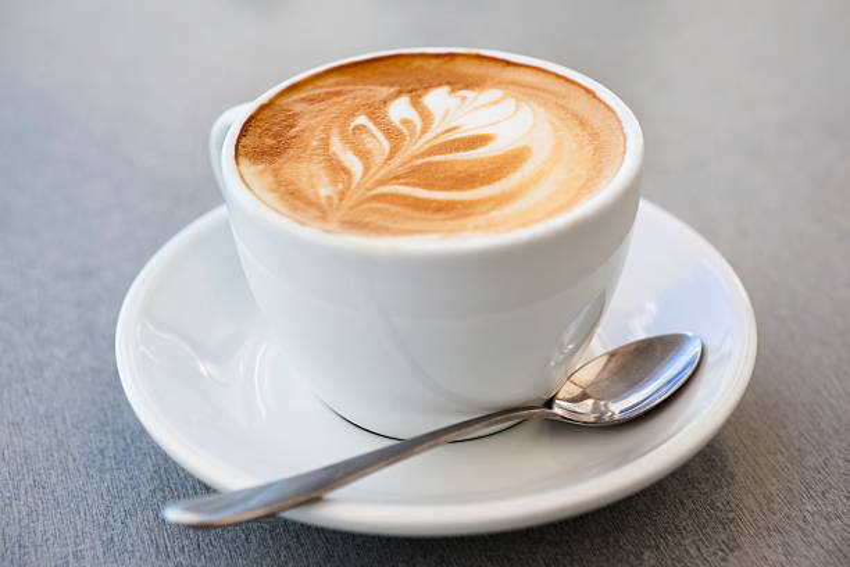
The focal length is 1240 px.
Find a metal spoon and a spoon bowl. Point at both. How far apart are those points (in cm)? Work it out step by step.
Metal spoon: at (571, 405), depth ≈ 29.3 cm
Spoon bowl: at (627, 380), depth ≈ 29.7 cm
Gap across the image ≈ 1.5 cm
Depth gap = 29.7 − 29.3 = 0.4 cm
Total distance = √(gap across the image² + depth gap²) = √(1.5² + 0.4²) = 1.6 cm
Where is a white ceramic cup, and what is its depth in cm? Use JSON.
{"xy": [431, 295], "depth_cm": 25.7}
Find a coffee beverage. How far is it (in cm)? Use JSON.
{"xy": [428, 145], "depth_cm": 29.5}
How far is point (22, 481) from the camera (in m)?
0.291
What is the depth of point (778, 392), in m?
0.313
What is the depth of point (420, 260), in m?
0.252
